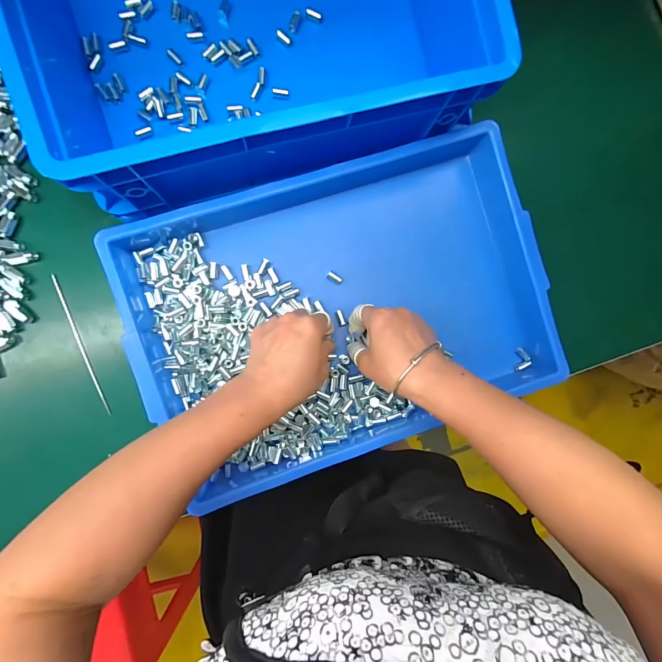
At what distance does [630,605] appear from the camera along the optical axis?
0.711ft

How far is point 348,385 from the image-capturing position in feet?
1.291

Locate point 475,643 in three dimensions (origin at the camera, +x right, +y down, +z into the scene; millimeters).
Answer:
(60, 131, 144)

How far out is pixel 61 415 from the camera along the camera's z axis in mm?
377

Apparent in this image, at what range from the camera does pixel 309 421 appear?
38.1 cm

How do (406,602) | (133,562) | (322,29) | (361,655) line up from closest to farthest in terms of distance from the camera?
(361,655), (406,602), (133,562), (322,29)

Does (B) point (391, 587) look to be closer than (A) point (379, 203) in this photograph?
Yes

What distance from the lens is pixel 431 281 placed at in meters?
0.447

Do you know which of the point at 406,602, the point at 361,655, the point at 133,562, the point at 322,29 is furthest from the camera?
the point at 322,29

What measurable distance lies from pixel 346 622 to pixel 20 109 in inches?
15.14

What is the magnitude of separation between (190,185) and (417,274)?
0.286 metres

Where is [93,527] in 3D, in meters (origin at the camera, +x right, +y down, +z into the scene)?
(-0.148, 0.123, 0.215)

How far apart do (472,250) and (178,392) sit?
1.244ft

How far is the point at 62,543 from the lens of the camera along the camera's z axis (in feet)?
0.679

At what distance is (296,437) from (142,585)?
0.618m

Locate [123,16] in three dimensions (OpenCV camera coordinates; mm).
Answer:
(-216, -326, 358)

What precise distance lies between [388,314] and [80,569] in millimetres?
283

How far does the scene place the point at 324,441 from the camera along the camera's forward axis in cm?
37.6

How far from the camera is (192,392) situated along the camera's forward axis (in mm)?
371

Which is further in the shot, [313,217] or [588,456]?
[313,217]

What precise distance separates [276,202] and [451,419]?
0.962 ft

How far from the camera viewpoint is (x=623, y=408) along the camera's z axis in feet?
4.348
